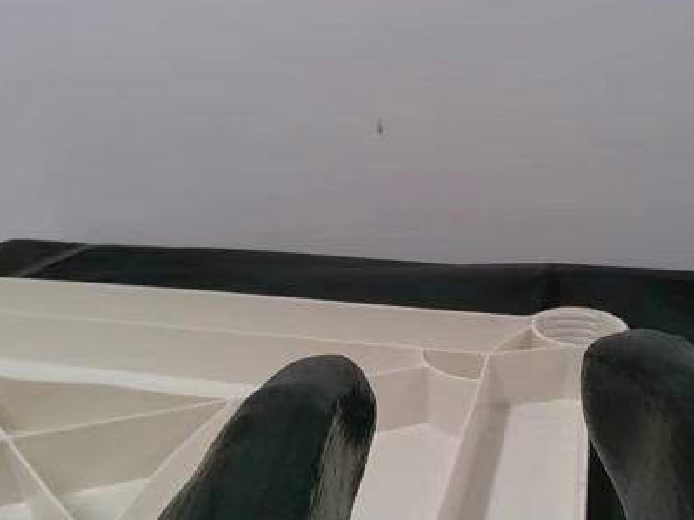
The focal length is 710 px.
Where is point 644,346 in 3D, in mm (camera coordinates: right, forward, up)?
(38, 86, -11)

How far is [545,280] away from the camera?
1.799 ft

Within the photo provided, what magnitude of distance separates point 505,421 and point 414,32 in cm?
37.0

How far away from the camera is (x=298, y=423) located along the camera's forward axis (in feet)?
0.238

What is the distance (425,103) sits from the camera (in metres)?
0.590

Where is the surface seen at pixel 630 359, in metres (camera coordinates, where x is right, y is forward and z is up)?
(0.036, 0.085, -0.012)

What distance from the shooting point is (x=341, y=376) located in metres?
0.085

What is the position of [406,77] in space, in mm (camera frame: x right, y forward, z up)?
(50, 589, 150)

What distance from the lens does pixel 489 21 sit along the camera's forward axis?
21.41 inches

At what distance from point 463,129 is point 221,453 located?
21.18 inches

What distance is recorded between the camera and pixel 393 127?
0.607 m

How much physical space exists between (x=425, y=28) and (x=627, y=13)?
0.154 meters

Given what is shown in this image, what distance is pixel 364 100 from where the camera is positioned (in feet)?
1.999

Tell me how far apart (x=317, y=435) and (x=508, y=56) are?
1.722 ft

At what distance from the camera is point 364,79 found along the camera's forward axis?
0.603 meters

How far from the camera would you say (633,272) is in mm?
536
